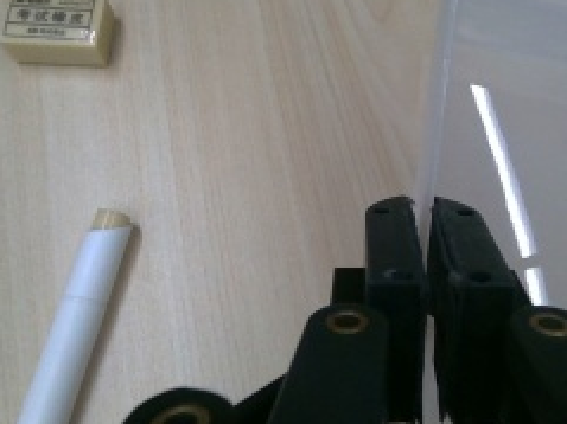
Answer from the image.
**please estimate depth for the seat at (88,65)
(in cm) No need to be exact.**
The camera can't see the seat from here.

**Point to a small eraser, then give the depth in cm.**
(58,27), 19 centimetres

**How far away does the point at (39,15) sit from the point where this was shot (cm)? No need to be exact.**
The camera is 19 centimetres from the point at (39,15).

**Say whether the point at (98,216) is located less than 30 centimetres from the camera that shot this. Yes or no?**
Yes.

